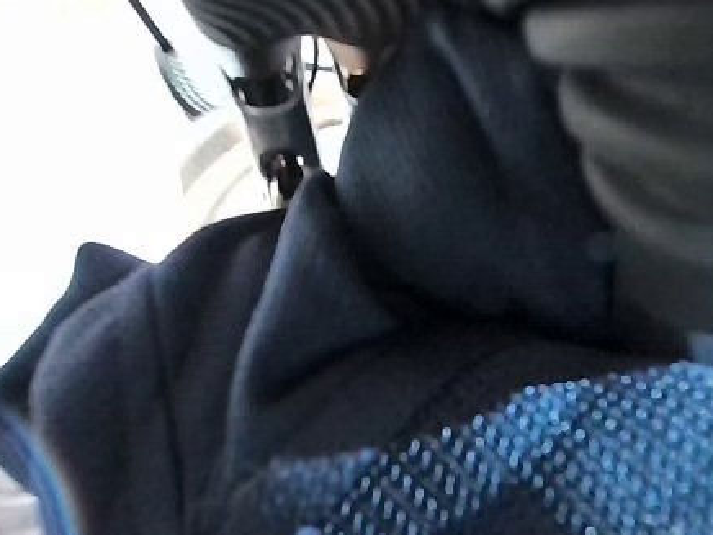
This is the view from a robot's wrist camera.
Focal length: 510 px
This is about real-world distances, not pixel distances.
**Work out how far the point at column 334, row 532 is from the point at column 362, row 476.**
0.3 inches.

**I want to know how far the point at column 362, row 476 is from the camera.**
2.4 inches.

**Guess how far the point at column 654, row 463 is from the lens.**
2.2 inches.

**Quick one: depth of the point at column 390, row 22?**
2.9 inches.

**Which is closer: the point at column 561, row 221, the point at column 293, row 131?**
The point at column 561, row 221.

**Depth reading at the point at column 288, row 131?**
4.8 inches.

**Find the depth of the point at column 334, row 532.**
2.3 inches.

